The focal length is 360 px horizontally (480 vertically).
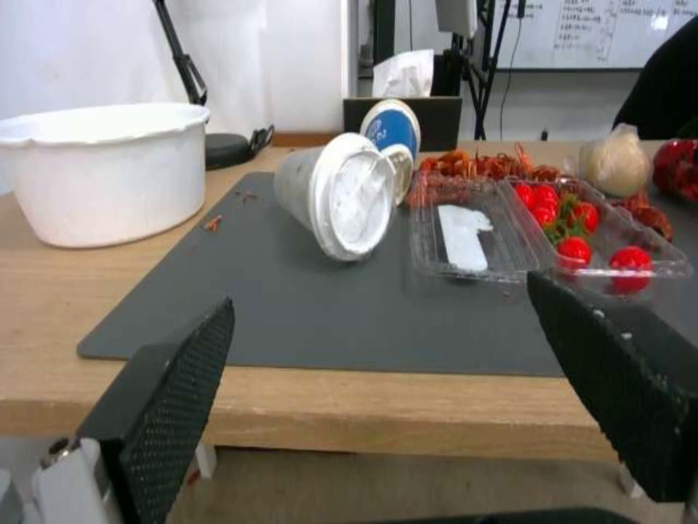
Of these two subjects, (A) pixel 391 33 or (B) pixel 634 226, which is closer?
(B) pixel 634 226

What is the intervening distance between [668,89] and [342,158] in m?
1.906

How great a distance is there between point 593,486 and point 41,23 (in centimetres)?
168.9

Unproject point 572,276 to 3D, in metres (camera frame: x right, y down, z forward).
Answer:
(0.177, 0.007, 0.275)

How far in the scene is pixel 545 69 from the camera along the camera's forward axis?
240.1 centimetres

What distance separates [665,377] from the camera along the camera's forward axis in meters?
0.066

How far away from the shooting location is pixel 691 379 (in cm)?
6.5

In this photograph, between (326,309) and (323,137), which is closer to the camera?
(326,309)

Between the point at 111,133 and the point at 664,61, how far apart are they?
2.069 metres

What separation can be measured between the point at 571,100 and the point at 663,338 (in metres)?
3.155

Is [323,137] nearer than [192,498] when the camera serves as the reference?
Yes

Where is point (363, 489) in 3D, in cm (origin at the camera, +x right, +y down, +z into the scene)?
(4.6, 49.8, 104.1)

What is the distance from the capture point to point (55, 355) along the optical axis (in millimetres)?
258

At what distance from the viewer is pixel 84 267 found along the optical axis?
14.15 inches

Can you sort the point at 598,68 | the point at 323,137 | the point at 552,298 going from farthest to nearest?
the point at 598,68 → the point at 323,137 → the point at 552,298

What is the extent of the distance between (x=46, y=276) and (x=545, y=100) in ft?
9.975

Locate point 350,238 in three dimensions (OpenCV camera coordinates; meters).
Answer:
(0.003, -0.018, 0.321)

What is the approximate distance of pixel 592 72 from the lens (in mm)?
2403

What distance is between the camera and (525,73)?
7.968ft

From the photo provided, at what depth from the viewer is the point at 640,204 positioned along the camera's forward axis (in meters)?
0.380

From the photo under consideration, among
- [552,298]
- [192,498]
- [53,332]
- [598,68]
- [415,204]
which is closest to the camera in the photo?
[552,298]

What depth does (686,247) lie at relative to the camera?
1.210 ft

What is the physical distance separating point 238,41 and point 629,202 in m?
0.731
